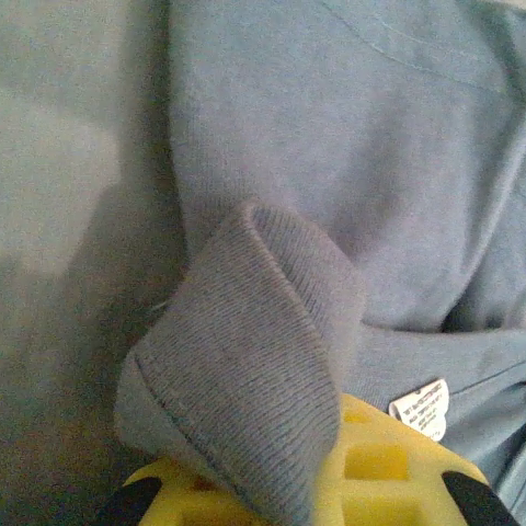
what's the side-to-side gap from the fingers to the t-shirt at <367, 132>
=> My estimate is 1.8 cm to the right.
